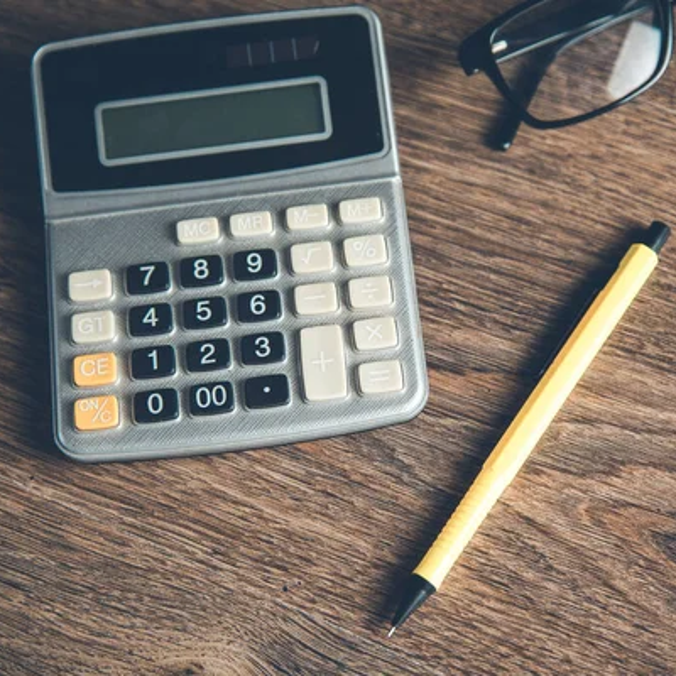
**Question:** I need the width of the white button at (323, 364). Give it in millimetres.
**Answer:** 13 mm

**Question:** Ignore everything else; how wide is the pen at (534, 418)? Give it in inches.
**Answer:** 0.3 in

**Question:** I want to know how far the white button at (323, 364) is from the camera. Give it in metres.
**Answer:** 0.352 m

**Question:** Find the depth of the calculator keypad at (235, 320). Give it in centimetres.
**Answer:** 35.8 cm

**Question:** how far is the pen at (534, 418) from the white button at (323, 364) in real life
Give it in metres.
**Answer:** 0.063 m

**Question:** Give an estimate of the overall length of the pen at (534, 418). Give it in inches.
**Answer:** 5.6 in

